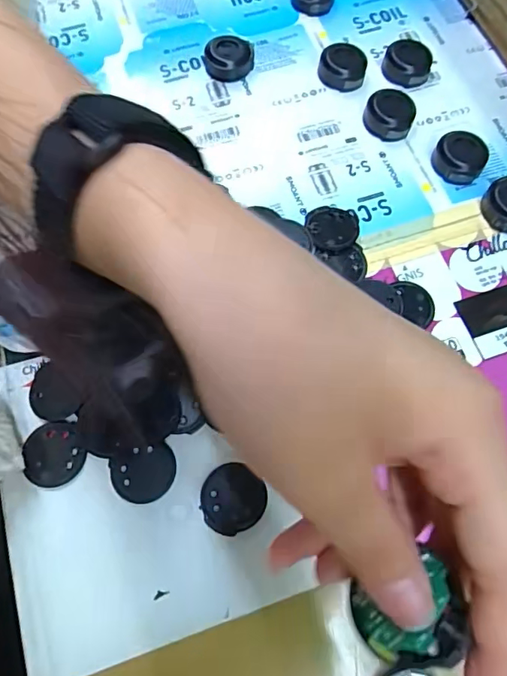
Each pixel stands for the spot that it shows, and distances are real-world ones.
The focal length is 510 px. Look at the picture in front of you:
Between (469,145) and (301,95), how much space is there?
108 millimetres

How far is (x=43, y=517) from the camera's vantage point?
23.0 centimetres

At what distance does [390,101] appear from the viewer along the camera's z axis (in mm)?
297

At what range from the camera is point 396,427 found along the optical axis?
10.6cm

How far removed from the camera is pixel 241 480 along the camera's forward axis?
23.5 centimetres

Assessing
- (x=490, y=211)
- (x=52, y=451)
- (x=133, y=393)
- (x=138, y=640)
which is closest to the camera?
(x=133, y=393)

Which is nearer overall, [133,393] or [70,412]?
[133,393]

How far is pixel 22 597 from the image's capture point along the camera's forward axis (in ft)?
0.717

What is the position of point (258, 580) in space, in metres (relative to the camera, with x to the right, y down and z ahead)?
(0.002, 0.104, 0.221)

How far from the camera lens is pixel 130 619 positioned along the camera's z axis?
218 mm

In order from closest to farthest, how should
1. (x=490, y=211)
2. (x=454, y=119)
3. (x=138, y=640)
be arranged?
1. (x=138, y=640)
2. (x=490, y=211)
3. (x=454, y=119)

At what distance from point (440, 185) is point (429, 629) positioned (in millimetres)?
238

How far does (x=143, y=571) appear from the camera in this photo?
0.736ft

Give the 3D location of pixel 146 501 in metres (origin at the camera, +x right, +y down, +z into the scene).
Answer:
(-0.048, 0.074, 0.233)

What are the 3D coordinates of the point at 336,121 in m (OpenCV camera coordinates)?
(0.052, -0.134, 0.308)

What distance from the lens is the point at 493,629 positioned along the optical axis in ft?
0.379

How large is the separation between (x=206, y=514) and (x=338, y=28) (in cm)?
32.0

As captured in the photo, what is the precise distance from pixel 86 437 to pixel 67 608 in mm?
71

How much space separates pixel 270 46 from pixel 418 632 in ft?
1.114

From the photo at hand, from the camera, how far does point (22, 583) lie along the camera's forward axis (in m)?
0.221

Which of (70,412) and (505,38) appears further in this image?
(505,38)

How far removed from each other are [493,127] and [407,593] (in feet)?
0.941
